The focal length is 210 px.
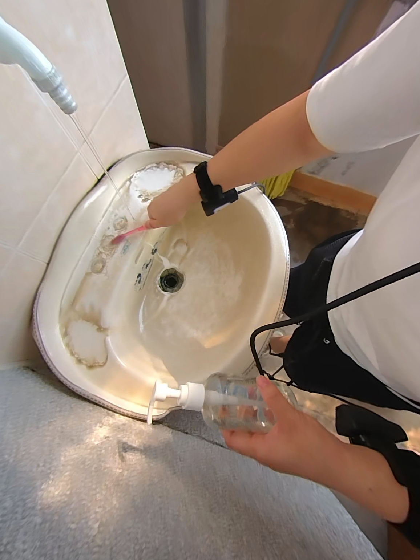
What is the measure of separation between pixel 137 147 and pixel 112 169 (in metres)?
0.118

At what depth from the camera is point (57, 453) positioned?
239 mm

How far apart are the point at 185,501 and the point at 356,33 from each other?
1.274m

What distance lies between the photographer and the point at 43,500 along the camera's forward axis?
183 mm

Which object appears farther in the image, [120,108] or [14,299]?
[120,108]

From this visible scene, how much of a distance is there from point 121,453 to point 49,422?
0.350ft

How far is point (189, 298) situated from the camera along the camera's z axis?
22.28 inches

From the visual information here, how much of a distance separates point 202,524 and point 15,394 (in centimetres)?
31.6

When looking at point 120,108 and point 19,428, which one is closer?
point 19,428

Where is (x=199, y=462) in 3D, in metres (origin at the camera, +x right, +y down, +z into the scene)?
(-0.015, 0.274, 0.319)

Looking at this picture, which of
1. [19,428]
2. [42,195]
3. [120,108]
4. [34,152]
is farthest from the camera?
[120,108]

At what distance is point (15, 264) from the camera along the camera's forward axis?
1.151 feet

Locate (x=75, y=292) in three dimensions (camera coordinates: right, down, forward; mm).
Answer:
(-270, 26, 429)

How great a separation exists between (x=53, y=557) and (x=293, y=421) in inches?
8.23

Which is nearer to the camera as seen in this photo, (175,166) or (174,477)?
(174,477)

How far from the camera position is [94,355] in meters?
0.404

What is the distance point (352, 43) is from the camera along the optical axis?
28.68 inches

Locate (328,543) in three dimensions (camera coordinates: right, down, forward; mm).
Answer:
(142, 315, 255)

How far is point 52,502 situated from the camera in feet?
0.602

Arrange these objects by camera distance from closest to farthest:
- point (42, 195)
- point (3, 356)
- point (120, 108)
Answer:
point (42, 195), point (3, 356), point (120, 108)

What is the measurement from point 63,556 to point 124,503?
6.5cm

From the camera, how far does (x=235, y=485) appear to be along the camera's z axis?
298 mm

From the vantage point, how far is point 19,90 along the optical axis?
246 mm
